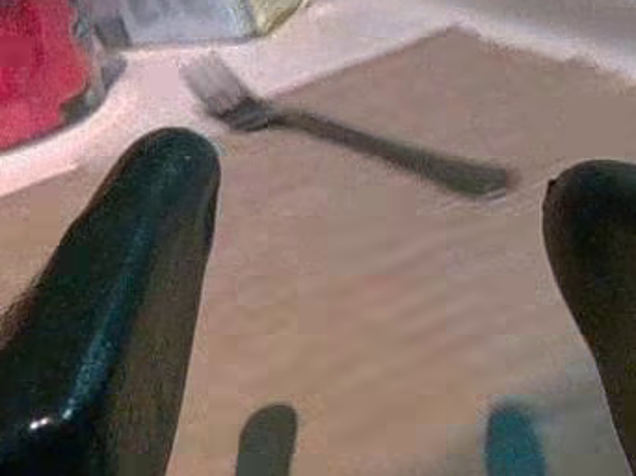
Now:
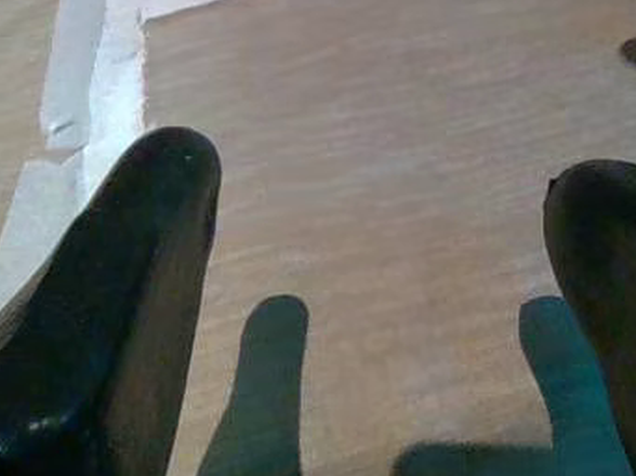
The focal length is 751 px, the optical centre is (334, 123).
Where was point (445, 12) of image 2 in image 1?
hidden
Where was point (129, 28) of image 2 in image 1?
out of view
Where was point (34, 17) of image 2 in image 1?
out of view
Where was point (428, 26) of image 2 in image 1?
hidden
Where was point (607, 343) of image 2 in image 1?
on the gripper
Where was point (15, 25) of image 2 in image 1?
out of view
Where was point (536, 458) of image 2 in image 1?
out of view
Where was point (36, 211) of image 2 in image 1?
out of view
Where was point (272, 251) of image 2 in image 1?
out of view
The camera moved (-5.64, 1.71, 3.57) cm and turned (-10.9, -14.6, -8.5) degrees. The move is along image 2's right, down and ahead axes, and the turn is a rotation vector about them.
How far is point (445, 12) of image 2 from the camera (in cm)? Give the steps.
In image 1: hidden, so can't triangulate
Estimated depth ≈ 27.3 cm
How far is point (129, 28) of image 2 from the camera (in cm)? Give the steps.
In image 1: out of view, so can't triangulate
Estimated depth ≈ 31.8 cm
